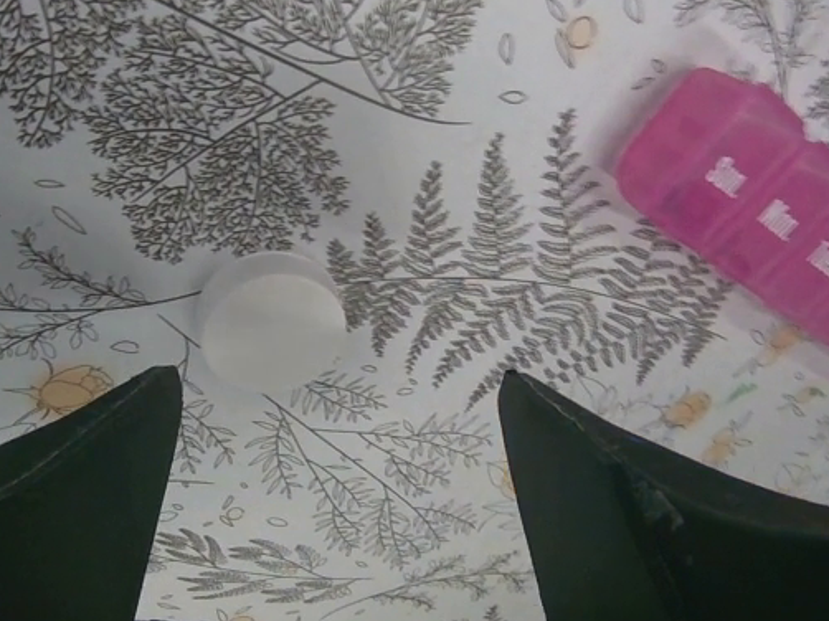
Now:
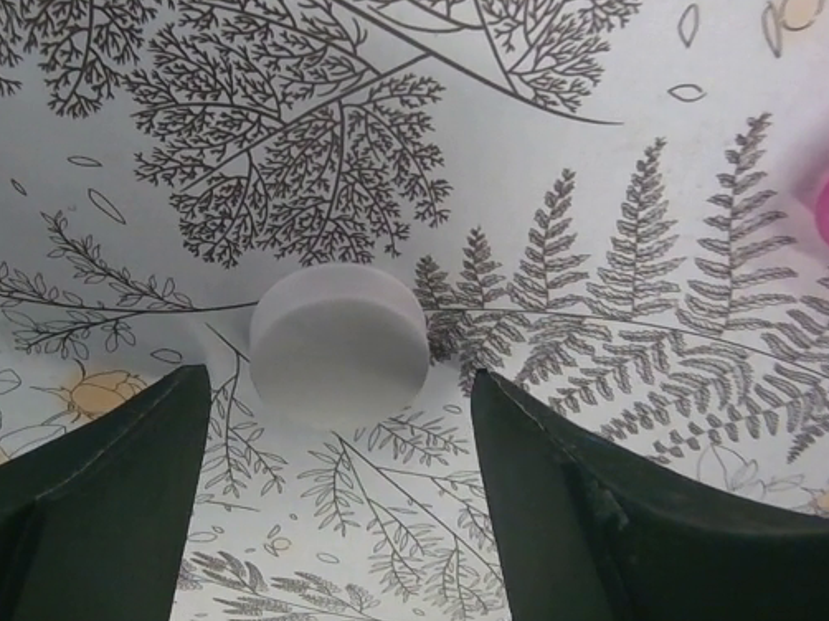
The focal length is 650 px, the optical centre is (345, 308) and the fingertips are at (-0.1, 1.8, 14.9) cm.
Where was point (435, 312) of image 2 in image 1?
[346, 286]
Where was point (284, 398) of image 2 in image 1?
[230, 376]
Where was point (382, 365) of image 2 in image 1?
[308, 336]
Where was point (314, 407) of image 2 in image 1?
[256, 380]
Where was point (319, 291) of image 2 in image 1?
[251, 277]
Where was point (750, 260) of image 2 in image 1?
[580, 221]
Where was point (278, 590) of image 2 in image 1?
[235, 560]
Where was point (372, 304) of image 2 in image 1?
[295, 284]
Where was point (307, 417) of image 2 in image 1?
[250, 389]
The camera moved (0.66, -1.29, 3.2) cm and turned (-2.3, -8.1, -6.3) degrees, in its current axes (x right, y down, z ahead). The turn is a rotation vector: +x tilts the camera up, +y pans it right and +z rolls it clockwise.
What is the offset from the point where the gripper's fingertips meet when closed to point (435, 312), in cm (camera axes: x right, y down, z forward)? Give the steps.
In image 1: (346, 286)
Lens distortion: small
Without the rotation = (346, 286) rotated by (2.3, 8.1, 6.3) degrees = (442, 265)
Shift in y = 265 - 312 = -47 px
Pixels from centre = 265 - 308 = -43 px
Depth = (focal length * move down - pixels from centre * move ahead) / shift = (650 * (-1.29) - (-43) * 3.2) / (-47) = (-838.5 - (-137.6)) / (-47) = -700.9 / (-47) = 14.9 cm
Right of the camera = (x - centre x) * depth / focal length = (435 - 345) * 14.9 / 650 = 2.1 cm
Down from the camera = (y - centre y) * depth / focal length = (312 - 308) * 14.9 / 650 = 0.1 cm
Offset = (right, down, depth) - fingertips = (2.1, 0.1, 14.9) - (-0.1, 1.8, 14.9) = (2.2, -1.7, 0.0) cm
Is that point where the fingertips would close? maybe
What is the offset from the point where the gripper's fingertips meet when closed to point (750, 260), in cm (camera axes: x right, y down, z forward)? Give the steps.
In image 1: (580, 221)
Lens distortion: small
Without the rotation = (580, 221) rotated by (2.3, 8.1, 6.3) degrees = (702, 221)
Shift in x = 702 - 750 = -48 px
Pixels from centre = 702 - 345 = 357 px
Depth = (focal length * move right - pixels from centre * move ahead) / shift = (650 * 0.66 - 357 * 3.2) / (-48) = (429 - 1142.4) / (-48) = -713.4 / (-48) = 14.9 cm
Right of the camera = (x - centre x) * depth / focal length = (750 - 345) * 14.9 / 650 = 9.3 cm
Down from the camera = (y - centre y) * depth / focal length = (260 - 308) * 14.9 / 650 = -1.1 cm
Offset = (right, down, depth) - fingertips = (9.3, -1.1, 14.9) - (-0.1, 1.8, 14.9) = (9.4, -2.9, 0.0) cm
Is that point where the fingertips would close? no
